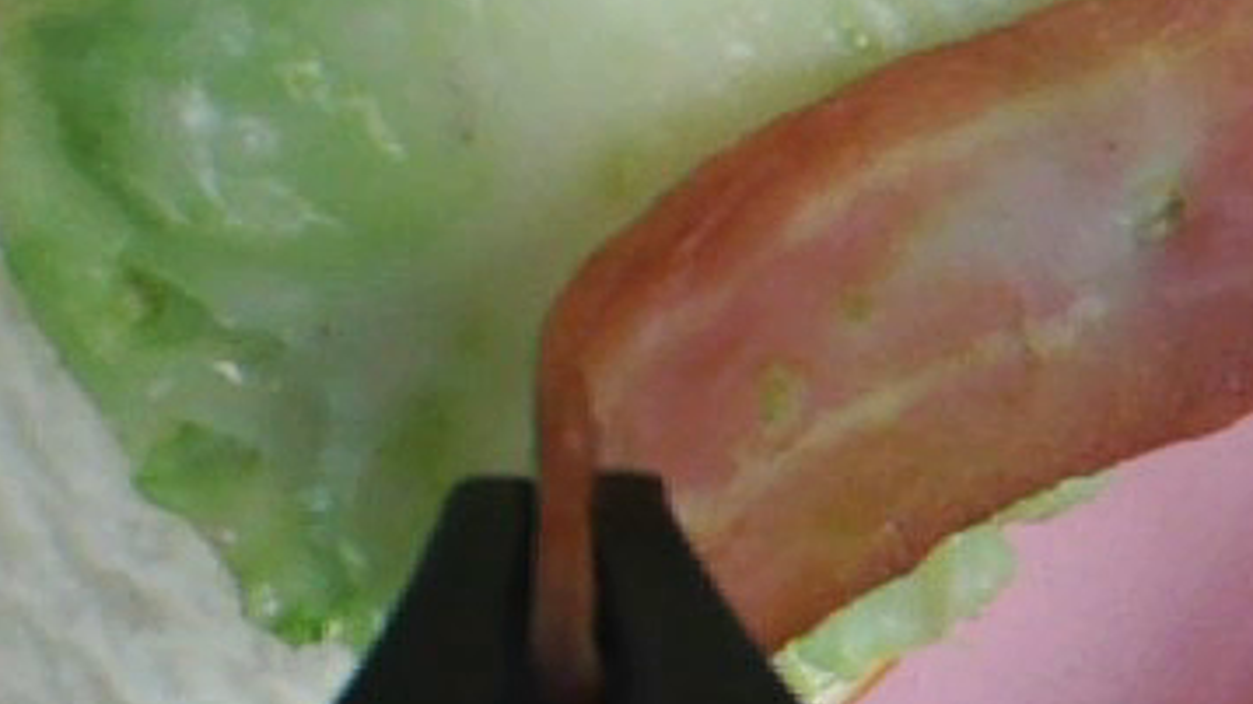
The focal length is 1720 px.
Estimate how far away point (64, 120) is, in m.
0.136
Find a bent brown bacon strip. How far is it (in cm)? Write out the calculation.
Location: (1097, 225)
Edges: (851, 89), (1044, 485)
Span in the image = sqrt((1044 - 851)^2 + (485 - 89)^2) = 441 px
Real span ≈ 4.0 cm
Distance = focal length * real span / span in the image = 1720 * 4.0 / 441 = 15.6 cm
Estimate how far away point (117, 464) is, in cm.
14.3
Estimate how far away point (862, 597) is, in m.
0.155
